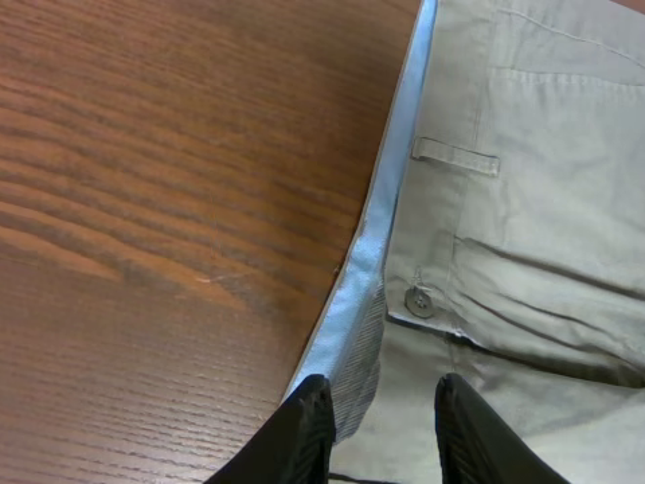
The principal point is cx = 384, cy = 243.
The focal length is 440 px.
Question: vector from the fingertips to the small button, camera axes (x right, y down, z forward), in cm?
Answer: [1.9, -0.2, 13.8]

